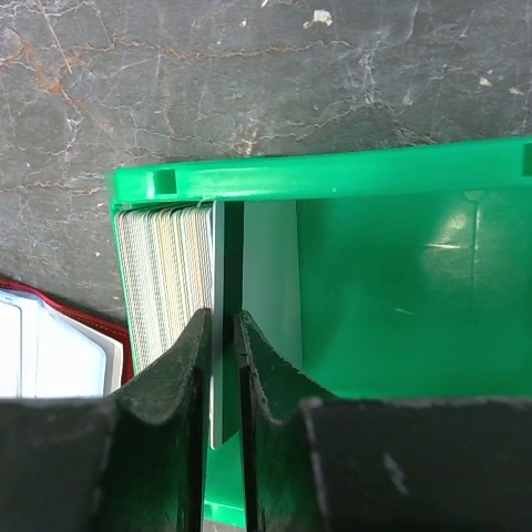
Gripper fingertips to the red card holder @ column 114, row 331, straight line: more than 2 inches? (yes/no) Yes.
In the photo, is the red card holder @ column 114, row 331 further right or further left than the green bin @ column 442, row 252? left
